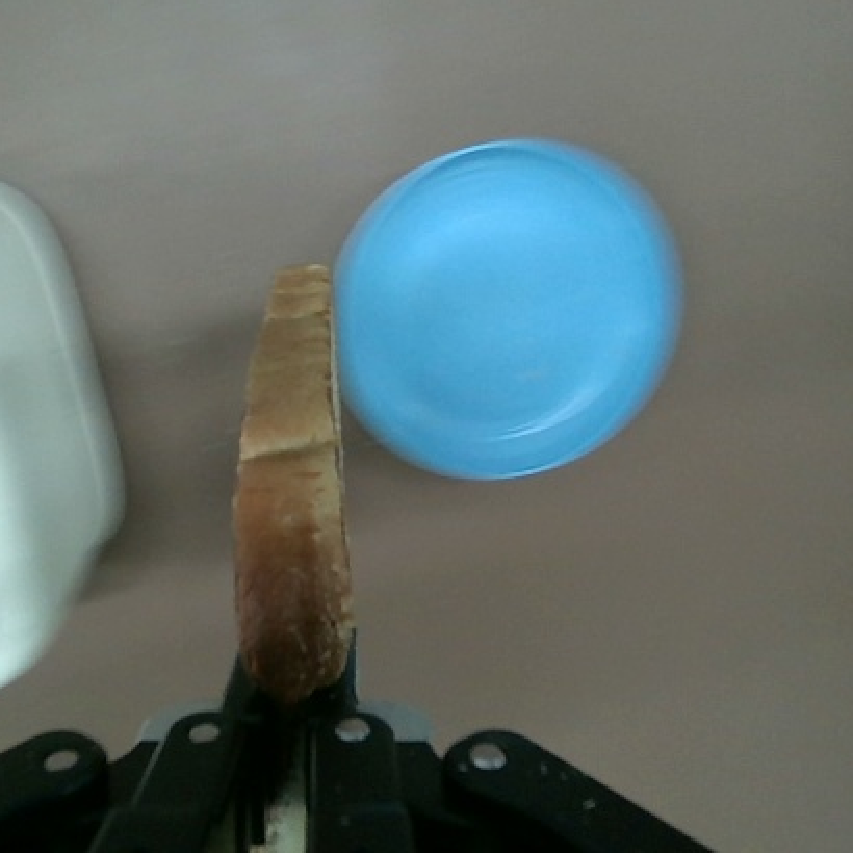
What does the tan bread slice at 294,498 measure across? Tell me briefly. In reality, the tan bread slice at 294,498 is 0.017 m wide.
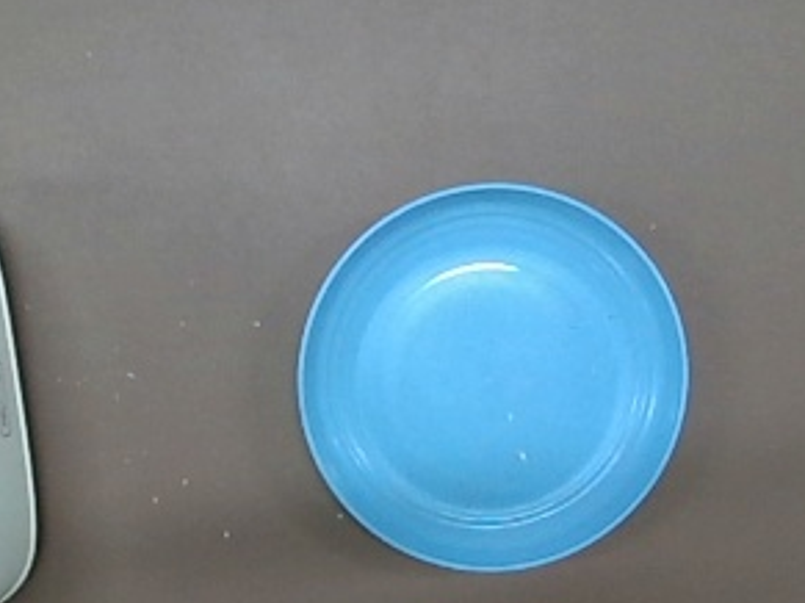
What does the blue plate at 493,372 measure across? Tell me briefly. In reality, the blue plate at 493,372 is 0.201 m wide.
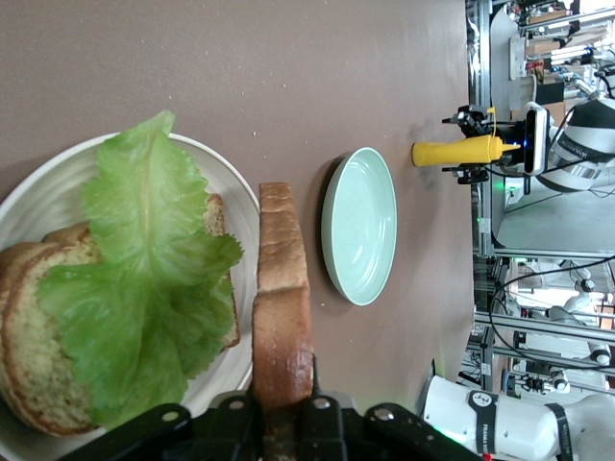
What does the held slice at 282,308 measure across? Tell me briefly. In reality, the held slice at 282,308 is 0.020 m wide.
